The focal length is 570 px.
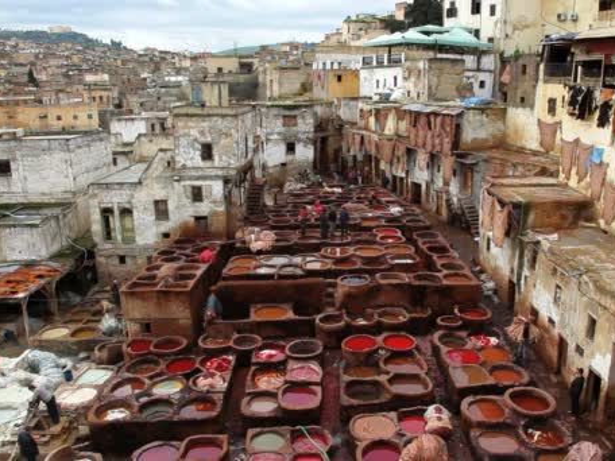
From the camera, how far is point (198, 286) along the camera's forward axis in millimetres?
21181

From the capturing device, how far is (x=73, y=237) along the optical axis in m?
28.9

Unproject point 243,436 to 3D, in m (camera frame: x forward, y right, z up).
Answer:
(15.62, -1.73, -5.60)

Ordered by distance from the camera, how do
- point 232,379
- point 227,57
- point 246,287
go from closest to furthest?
1. point 232,379
2. point 246,287
3. point 227,57

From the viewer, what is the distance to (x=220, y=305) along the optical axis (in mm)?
20739

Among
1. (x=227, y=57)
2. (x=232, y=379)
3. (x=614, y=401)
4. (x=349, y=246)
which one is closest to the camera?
(x=614, y=401)

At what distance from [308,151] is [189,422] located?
31575mm

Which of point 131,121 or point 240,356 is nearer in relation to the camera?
point 240,356

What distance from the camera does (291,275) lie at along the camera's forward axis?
22.1m

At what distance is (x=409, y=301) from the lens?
2053 centimetres

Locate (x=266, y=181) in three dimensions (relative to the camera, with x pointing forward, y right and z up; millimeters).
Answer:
(41060, -2926, 3531)

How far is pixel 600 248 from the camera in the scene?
17.0m

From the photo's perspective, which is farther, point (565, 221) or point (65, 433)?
point (565, 221)

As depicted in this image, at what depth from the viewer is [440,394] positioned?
650 inches

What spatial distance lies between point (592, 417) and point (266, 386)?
900 cm

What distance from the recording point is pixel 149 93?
67338mm

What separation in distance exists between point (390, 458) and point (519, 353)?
20.0ft

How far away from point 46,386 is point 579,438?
1428 cm

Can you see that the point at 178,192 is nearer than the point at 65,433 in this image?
No

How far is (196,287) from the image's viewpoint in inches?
818

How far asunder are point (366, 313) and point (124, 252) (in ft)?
43.6

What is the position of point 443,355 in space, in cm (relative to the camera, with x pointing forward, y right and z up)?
(1717, 414, -381)

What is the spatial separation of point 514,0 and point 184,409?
1506 inches
